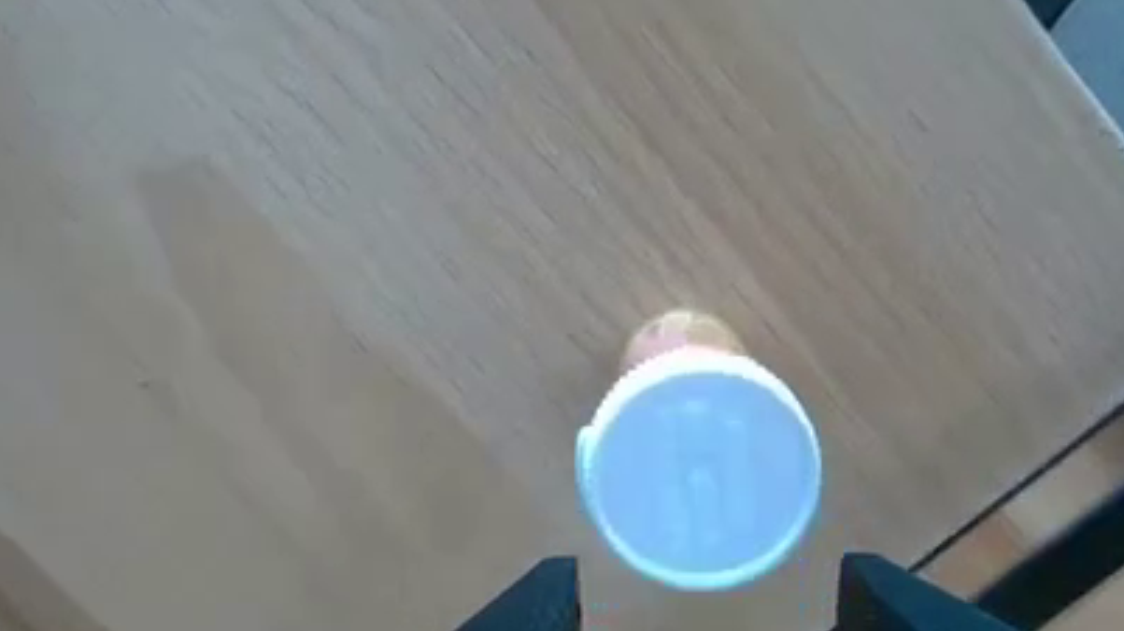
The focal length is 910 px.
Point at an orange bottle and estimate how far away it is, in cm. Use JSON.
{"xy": [696, 464], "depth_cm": 9.8}
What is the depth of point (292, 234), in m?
0.155
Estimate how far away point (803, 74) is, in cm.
14.9
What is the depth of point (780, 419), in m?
0.097
